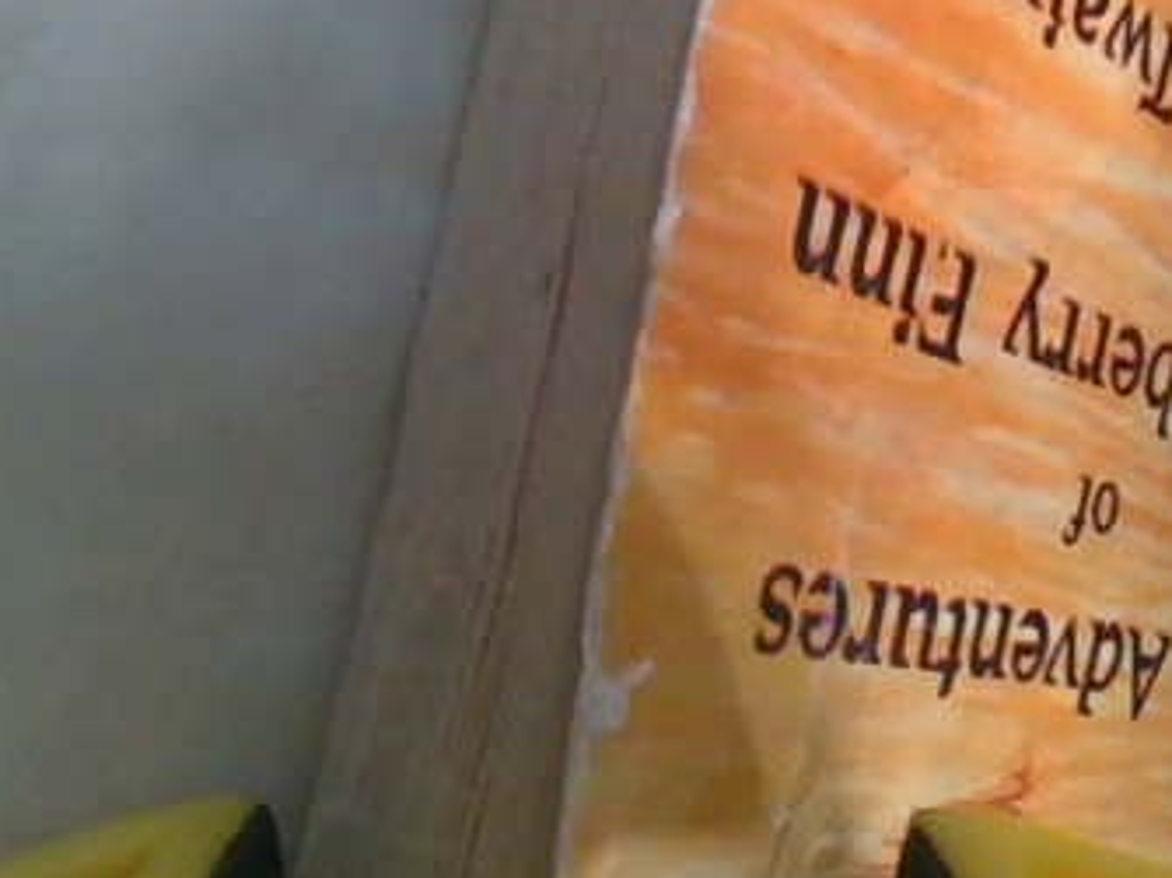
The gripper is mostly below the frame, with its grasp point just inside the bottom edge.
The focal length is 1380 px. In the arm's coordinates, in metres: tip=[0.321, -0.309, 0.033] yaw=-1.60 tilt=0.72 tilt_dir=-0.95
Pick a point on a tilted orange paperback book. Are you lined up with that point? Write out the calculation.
Tilted orange paperback book: pixel (1023, 323)
Spot straight below the gripper: (590, 870)
Gap right in the image ≈ 0.031 m
Gap up in the image ≈ 0.037 m
Image right, in the arm's axes = (cos(yaw), sin(yaw)) = (cos(-1.60), sin(-1.60)) = (-0.029, -1.000)
Image up, in the arm's axes = (-sin(yaw), cos(yaw)) = (1.000, -0.029)
Move = gap right * image right + gap up * image up = 0.031 * (-0.029, -1.000) + 0.037 * (1.000, -0.029) = (0.036, -0.032) m
Target = tip + move = (0.321, -0.309) + (0.036, -0.032) = (0.357, -0.341) m
Distance to move = sqrt(0.036^2 + (-0.032)^2) = 0.048 m
Lined up (within 0.02 m)? 0.048 >= 0.02, so no
